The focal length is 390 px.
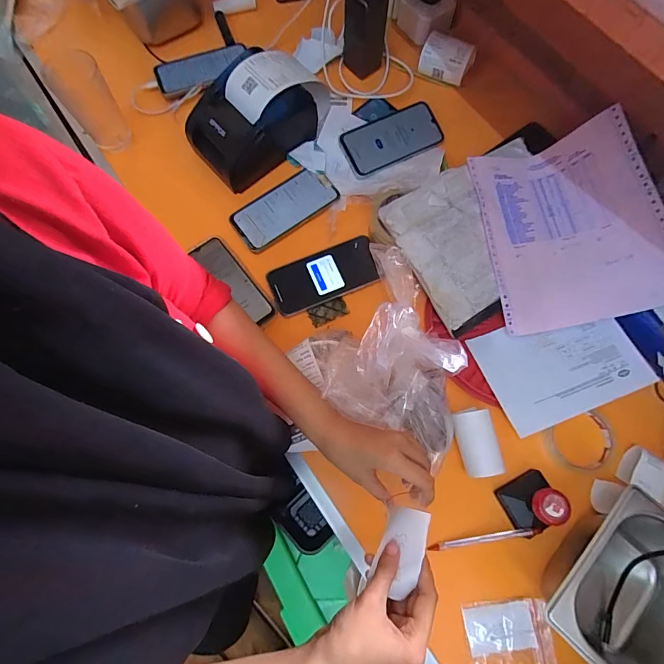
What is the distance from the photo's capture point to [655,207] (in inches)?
20.69

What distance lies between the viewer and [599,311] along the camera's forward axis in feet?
1.81

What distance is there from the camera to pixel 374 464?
38.3 centimetres

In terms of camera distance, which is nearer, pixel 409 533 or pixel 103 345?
pixel 103 345

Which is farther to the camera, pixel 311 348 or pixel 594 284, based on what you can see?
pixel 594 284

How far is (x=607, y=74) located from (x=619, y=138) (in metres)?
0.27

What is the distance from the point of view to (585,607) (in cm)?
49.7

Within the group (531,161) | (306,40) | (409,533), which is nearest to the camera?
(409,533)

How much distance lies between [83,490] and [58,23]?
36.36 inches

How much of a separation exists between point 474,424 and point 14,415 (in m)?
0.47

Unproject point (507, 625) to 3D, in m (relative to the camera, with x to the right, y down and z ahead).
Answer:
(0.211, 0.351, 0.473)

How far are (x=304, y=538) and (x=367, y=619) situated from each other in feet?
0.98

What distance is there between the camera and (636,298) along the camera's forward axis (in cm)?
54.1

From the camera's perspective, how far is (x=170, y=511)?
0.785ft

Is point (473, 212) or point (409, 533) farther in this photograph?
point (473, 212)

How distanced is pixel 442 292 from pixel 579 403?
238mm

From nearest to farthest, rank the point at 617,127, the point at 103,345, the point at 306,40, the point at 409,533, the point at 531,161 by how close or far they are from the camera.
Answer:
the point at 103,345 < the point at 409,533 < the point at 617,127 < the point at 531,161 < the point at 306,40

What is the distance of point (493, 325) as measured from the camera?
0.57 meters

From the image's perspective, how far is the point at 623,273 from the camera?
1.818 feet

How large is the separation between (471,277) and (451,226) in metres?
0.08

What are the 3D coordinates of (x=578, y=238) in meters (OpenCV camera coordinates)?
(0.365, -0.139, 0.585)

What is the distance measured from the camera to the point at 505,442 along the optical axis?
1.713 feet

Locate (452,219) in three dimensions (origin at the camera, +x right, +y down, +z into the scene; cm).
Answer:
(17.5, -16.2, 57.1)
